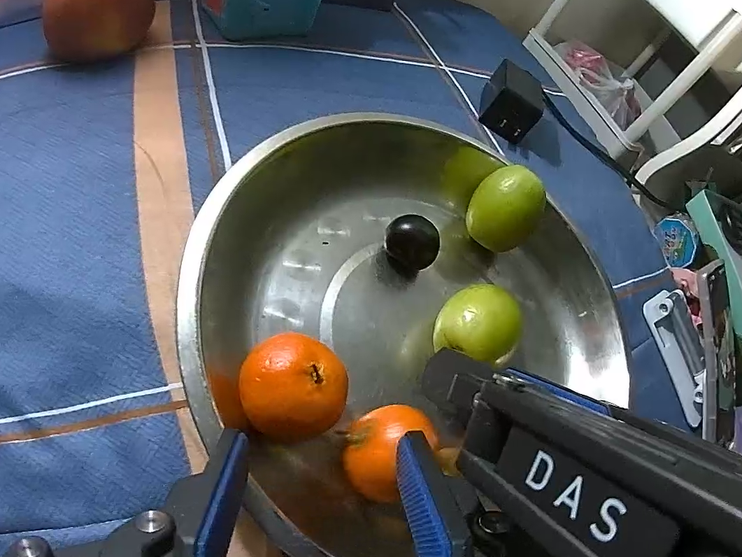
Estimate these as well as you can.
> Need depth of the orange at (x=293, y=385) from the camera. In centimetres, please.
around 14.3 centimeters
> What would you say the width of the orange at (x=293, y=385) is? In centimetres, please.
around 3.8 centimeters
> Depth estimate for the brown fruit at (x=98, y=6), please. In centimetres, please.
around 17.4 centimeters
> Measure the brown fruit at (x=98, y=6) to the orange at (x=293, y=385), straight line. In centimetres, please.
around 24.0 centimeters
